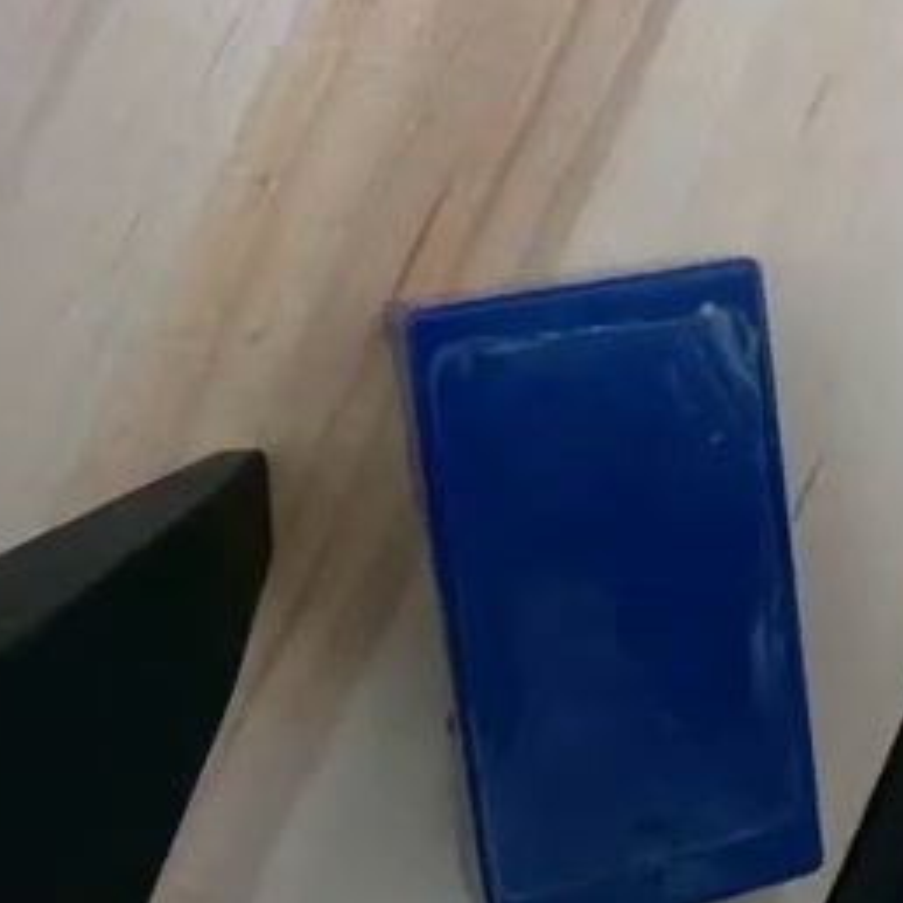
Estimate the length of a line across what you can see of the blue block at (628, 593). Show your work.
Real span: about 3.0 cm
Opposite edges: (441, 614), (793, 576)
Span in pixels = sqrt((793 - 441)^2 + (614 - 576)^2) = 354 px
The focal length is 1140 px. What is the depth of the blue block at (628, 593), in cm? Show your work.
Depth = focal length * real span / span in pixels = 1140 * 3.0 / 354 = 9.7 cm
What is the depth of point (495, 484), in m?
0.09
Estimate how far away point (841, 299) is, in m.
0.12
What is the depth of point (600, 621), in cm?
9.4
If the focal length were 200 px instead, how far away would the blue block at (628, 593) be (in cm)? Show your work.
Depth = focal length * real span / span in pixels = 200 * 3.0 / 354 = 1.7 cm
